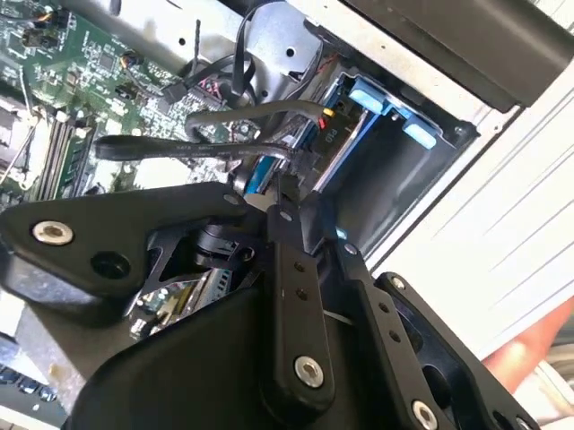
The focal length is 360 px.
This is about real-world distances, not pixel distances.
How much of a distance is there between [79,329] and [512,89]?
171 millimetres

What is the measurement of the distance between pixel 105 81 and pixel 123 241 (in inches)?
11.70

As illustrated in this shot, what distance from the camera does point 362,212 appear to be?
0.802ft

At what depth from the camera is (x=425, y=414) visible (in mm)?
65

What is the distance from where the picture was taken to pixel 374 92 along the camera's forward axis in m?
0.167

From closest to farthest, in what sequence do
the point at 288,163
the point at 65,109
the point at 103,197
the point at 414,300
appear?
the point at 103,197
the point at 414,300
the point at 288,163
the point at 65,109

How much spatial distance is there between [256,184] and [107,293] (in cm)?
17.3

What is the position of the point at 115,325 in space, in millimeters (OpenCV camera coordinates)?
(-33, 22, 69)

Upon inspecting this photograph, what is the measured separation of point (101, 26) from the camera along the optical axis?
0.989ft

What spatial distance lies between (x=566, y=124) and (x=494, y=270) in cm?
16.0

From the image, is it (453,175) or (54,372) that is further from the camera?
(453,175)

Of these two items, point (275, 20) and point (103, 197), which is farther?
point (275, 20)

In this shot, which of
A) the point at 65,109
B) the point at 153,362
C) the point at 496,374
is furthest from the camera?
the point at 496,374

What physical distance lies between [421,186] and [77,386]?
174mm

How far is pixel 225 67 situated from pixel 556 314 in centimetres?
56.5

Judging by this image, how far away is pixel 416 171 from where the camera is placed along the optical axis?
0.682 ft

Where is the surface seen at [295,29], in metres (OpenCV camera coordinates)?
(0.006, -0.109, 0.208)

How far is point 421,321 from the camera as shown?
0.332ft

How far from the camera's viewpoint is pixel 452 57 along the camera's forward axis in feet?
0.472

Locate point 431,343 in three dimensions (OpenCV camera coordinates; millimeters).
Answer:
(40, 35, 96)

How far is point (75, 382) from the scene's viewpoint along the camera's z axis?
6.0cm

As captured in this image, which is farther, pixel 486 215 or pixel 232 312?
pixel 486 215

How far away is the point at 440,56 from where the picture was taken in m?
0.145
